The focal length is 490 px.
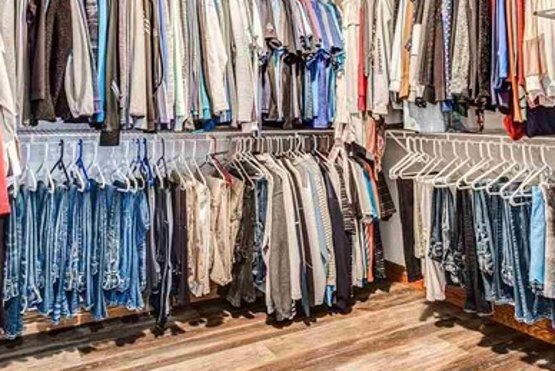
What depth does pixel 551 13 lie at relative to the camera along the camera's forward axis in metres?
1.14

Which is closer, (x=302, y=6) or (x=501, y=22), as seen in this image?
(x=501, y=22)

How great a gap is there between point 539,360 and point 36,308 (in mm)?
2453

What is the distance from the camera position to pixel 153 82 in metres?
2.40

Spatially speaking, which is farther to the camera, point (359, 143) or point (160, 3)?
point (359, 143)

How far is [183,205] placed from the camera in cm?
262

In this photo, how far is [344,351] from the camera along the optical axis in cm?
253

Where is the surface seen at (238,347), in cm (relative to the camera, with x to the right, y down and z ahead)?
(-21, 84, 258)

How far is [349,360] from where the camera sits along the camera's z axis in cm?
244

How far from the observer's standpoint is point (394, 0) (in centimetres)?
287

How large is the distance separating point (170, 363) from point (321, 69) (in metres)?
1.85

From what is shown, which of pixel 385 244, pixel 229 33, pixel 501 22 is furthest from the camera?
pixel 385 244

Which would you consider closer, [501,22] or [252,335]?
[501,22]

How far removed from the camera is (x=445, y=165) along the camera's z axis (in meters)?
3.00

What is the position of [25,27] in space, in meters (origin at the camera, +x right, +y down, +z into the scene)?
(-1.13, -0.71, 2.11)

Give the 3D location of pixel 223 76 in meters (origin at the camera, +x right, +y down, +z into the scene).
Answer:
(-0.29, -0.58, 2.59)

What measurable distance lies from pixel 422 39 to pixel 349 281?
1438mm

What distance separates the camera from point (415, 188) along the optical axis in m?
2.94

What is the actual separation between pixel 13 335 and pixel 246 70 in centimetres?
179

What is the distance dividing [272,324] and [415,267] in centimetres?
93

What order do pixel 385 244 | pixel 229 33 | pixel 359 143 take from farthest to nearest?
pixel 385 244
pixel 359 143
pixel 229 33

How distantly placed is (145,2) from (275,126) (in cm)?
104

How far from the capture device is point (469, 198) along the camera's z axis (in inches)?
100
